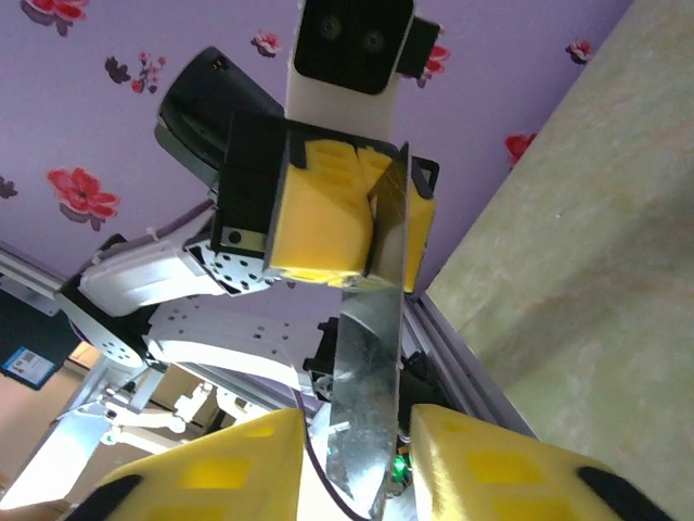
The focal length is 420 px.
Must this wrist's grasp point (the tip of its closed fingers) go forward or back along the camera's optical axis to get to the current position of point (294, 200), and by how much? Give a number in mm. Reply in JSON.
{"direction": "forward", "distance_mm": 37}

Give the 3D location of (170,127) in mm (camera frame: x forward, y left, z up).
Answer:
(249, 106, 79)

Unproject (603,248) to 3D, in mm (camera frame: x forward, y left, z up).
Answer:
(379, -229, 12)

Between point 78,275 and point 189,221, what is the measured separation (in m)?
0.158

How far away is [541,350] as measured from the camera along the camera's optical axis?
378 mm

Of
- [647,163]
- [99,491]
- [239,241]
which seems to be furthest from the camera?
[647,163]

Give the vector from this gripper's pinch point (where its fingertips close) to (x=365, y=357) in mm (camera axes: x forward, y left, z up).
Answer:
(22, -3, 10)

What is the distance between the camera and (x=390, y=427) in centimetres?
9.7

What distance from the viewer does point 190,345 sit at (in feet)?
1.434

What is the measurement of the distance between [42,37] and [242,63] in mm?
297

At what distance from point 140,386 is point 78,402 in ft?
0.363

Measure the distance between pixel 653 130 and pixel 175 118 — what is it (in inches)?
16.96

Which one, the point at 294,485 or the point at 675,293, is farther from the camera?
the point at 675,293

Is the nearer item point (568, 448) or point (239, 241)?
point (239, 241)

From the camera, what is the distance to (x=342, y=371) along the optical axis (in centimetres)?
12.9

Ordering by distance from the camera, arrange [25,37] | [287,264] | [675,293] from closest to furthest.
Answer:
[287,264], [675,293], [25,37]

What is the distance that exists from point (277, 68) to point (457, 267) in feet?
1.372

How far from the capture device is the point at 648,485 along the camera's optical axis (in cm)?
24.2

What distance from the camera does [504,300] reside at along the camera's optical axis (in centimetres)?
47.2

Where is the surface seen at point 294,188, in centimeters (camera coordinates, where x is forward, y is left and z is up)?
(12.9, 1.7, 2.2)

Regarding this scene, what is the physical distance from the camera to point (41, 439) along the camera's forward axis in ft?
2.568

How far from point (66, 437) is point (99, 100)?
0.645 m

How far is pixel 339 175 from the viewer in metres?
0.139

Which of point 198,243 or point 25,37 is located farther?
point 25,37

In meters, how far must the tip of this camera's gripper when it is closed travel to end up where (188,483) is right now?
0.038

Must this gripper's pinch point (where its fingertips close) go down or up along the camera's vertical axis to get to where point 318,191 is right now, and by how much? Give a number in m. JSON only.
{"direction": "up", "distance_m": 0.057}

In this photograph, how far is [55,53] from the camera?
638 mm
